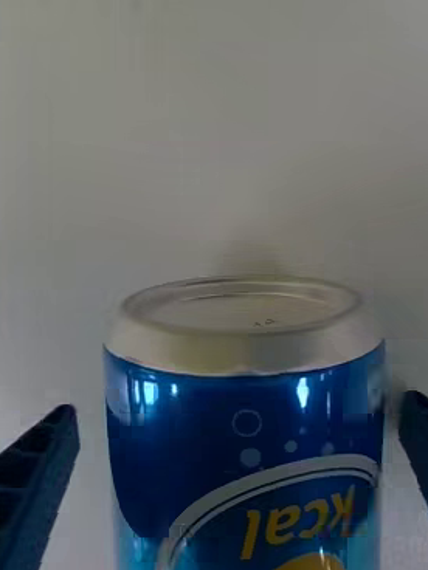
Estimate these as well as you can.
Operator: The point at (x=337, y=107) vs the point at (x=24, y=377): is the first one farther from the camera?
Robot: nope
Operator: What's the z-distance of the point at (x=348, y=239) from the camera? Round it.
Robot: about 13 centimeters
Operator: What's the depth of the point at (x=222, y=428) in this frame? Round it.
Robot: about 9 centimeters
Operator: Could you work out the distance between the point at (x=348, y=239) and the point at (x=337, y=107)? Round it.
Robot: about 3 centimeters
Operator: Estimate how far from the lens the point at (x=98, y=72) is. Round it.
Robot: about 14 centimeters
